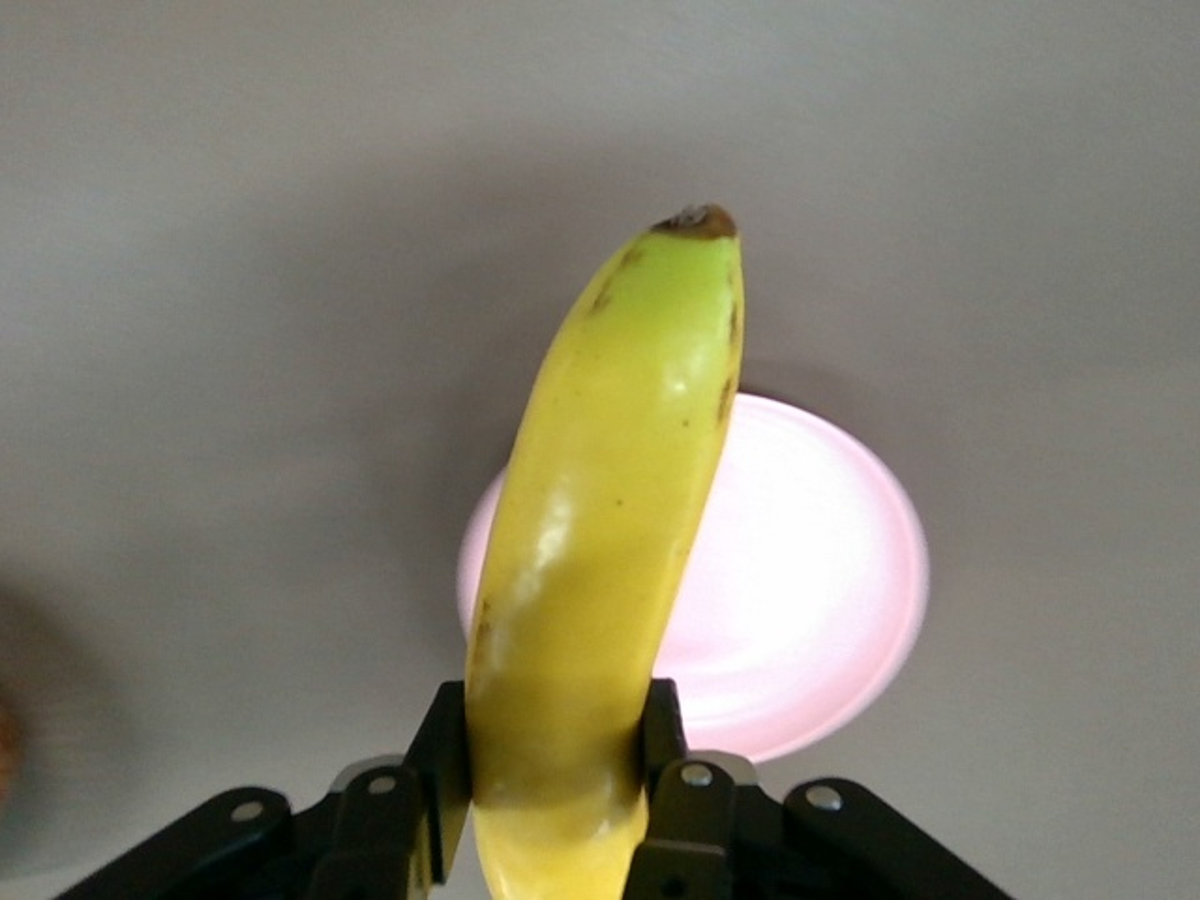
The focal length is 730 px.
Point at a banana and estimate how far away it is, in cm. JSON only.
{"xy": [619, 445], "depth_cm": 11.7}
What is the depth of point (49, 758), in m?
0.401
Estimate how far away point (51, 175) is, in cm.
27.5
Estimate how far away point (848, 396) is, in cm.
30.1
